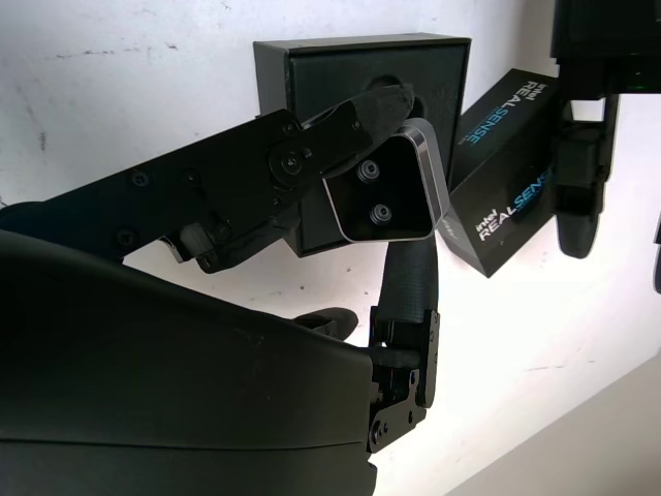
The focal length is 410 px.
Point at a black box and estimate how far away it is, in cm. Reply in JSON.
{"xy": [501, 167], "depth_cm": 22.1}
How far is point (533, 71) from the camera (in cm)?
24.7
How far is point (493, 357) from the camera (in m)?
0.433
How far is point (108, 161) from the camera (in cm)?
16.5
